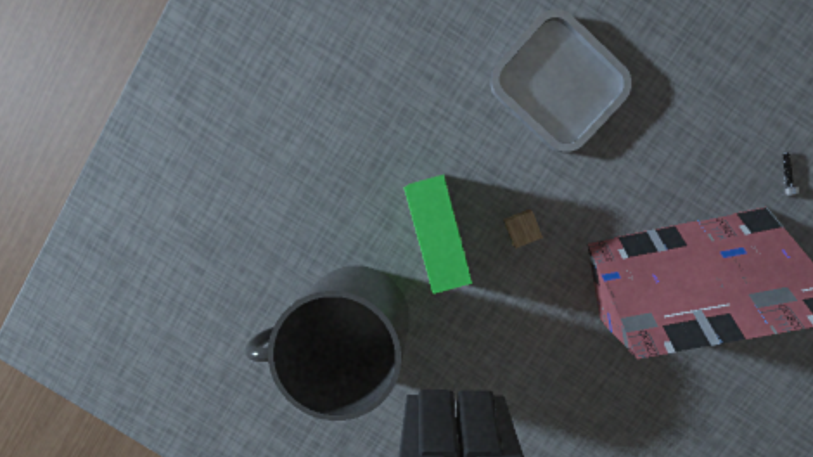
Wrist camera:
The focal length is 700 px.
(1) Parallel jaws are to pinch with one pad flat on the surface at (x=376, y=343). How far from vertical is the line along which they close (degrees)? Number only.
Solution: 0
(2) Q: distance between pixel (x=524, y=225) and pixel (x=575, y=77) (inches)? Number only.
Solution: 4.5
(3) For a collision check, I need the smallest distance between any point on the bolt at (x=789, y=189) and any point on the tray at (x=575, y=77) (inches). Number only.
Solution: 4.8
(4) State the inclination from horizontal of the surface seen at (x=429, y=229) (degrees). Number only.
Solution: 0
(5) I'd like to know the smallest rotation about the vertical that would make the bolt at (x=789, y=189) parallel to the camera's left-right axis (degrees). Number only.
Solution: 78
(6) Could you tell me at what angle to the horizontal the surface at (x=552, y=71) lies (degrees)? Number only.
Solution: 0
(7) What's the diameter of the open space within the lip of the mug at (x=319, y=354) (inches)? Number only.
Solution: 3.1
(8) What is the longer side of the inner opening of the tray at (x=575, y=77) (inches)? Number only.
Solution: 2.9
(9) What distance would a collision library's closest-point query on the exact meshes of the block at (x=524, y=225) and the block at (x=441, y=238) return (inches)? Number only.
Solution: 1.4
